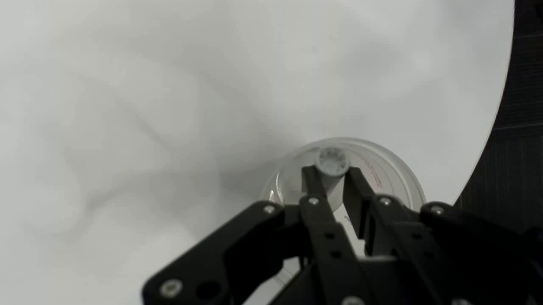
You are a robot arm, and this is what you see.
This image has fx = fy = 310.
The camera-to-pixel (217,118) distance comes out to 0.267 meters.
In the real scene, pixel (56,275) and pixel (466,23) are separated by 0.419 meters, point to point.
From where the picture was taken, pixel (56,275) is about 0.277 meters away.
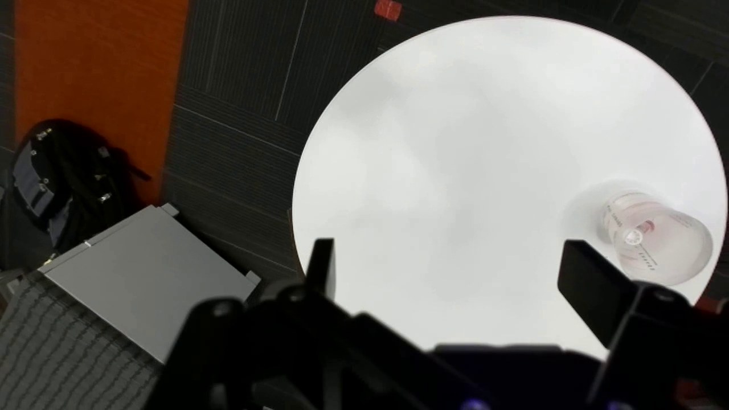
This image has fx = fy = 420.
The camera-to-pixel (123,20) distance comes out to 1.334 meters.
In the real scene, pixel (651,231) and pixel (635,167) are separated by 0.090 meters, point to point.
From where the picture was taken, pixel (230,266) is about 1.497 meters away.
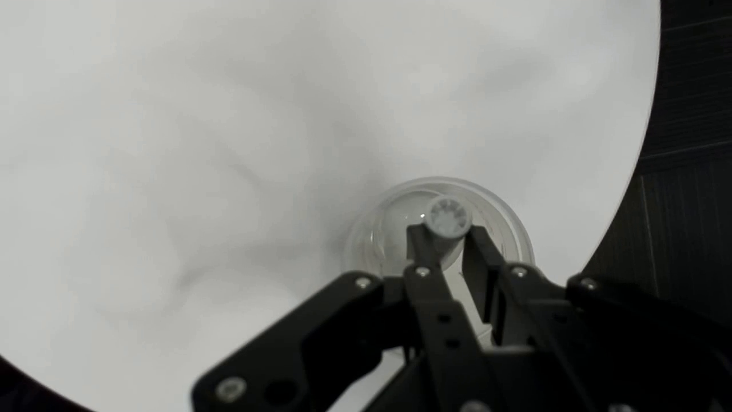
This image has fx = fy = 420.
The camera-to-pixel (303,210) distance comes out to 0.313 meters.
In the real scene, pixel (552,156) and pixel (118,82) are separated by 0.319 meters, point to point.
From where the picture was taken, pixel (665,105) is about 0.980 meters away.
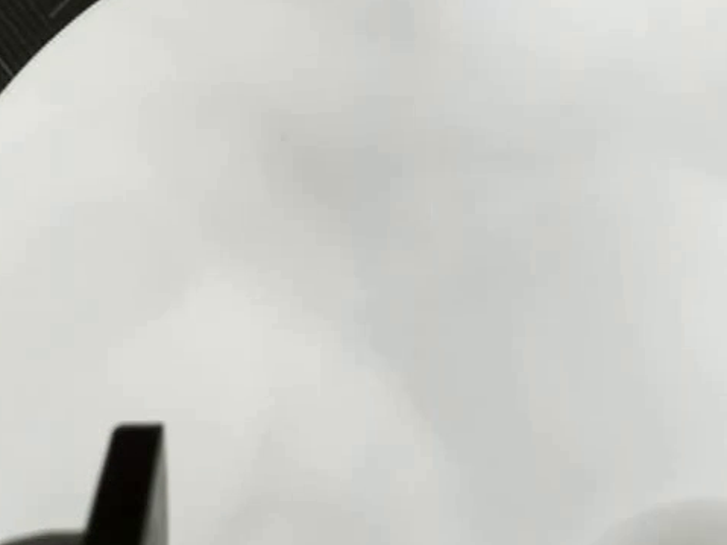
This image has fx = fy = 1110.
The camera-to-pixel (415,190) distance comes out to 0.555 meters.
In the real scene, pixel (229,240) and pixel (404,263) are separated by 0.090 meters, point to point.
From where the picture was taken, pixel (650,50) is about 0.532 meters away.
